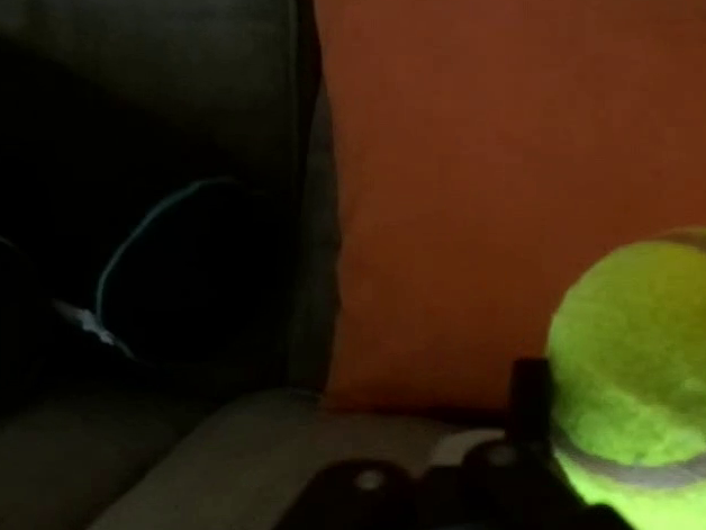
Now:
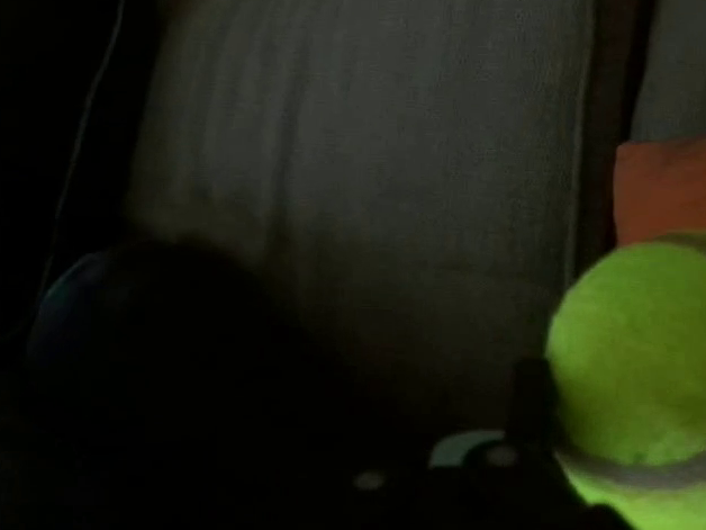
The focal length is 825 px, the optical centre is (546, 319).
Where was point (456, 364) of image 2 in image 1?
[211, 91]
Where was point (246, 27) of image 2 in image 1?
out of view
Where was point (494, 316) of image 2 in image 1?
[236, 50]
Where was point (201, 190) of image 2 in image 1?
out of view
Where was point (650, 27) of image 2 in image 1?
out of view
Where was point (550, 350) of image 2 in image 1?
on the gripper
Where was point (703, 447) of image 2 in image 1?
moved
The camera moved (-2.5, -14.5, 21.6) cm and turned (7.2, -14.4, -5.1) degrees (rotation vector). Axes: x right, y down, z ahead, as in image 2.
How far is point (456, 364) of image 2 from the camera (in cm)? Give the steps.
Same point in image 1: (211, 91)
Lens distortion: small
With the camera's turn undone = (211, 91) rotated by (-7.2, 14.4, 5.1) degrees = (455, 193)
Shift in y = 193 - 364 = -171 px
Pixels from centre = 193 - 319 = -126 px
Depth = (focal length · move down - pixels from centre · move ahead) / shift = (825 · (-14.5) - (-126) · 21.6) / (-171) = (-11962.5 - (-2721.6)) / (-171) = -9240.9 / (-171) = 54.0 cm
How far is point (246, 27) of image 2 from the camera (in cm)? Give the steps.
Same point in image 1: out of view, so can't triangulate
Depth by eye ≈ 69.7 cm
